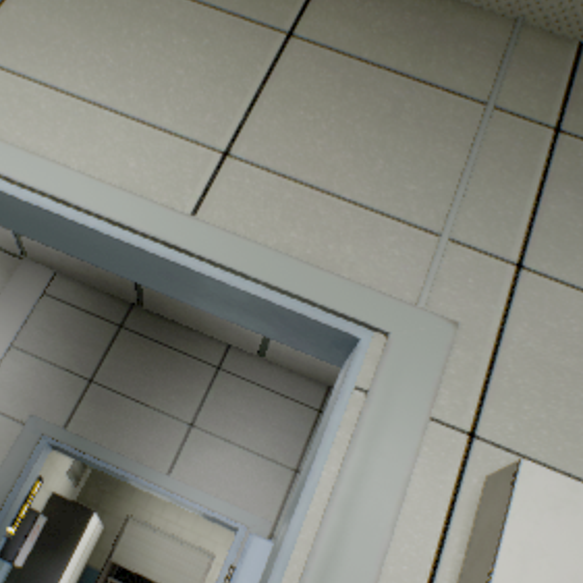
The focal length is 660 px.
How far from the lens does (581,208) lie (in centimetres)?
191

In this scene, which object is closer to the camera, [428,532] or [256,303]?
[428,532]

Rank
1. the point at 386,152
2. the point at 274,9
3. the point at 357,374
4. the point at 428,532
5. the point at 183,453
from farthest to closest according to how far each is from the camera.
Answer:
1. the point at 183,453
2. the point at 274,9
3. the point at 386,152
4. the point at 357,374
5. the point at 428,532

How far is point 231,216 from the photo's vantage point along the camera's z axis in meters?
1.72

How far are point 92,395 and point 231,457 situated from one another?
111 cm

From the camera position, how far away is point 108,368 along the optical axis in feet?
15.6

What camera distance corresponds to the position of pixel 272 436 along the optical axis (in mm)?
4734

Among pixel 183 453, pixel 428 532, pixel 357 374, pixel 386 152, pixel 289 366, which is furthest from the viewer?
pixel 289 366

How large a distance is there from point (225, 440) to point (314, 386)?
0.79 metres

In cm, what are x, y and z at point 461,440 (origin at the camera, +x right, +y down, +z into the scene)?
(38, 34, 154)

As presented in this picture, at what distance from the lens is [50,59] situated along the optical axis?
188 centimetres

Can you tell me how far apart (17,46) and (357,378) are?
4.39ft

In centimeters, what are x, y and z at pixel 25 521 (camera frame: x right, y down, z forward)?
(-284, 247, 662)

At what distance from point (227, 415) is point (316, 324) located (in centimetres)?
326

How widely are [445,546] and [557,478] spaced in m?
0.27

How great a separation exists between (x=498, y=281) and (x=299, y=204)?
1.77 ft

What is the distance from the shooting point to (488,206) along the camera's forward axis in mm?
1865

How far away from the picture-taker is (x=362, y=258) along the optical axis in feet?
5.66

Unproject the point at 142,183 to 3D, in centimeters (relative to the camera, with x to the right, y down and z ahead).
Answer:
(-40, -28, 173)

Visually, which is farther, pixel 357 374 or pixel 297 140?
pixel 297 140

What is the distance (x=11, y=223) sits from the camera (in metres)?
1.79

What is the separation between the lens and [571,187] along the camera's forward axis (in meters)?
1.94

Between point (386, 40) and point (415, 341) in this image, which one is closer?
point (415, 341)
